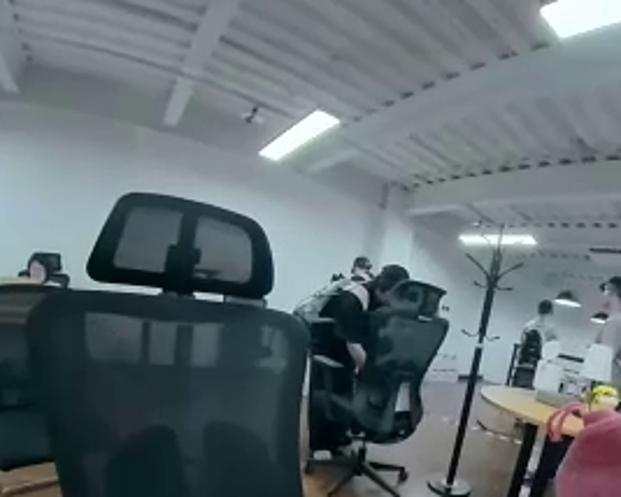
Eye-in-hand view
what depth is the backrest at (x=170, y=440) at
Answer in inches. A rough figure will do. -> 21 inches
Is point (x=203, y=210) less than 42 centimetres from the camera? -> no
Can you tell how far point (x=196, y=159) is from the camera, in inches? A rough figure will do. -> 164 inches
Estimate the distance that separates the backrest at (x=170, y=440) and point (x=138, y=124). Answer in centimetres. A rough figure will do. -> 406 centimetres
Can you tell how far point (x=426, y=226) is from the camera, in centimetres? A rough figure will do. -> 543 centimetres
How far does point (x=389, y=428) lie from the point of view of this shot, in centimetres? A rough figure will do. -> 155 centimetres
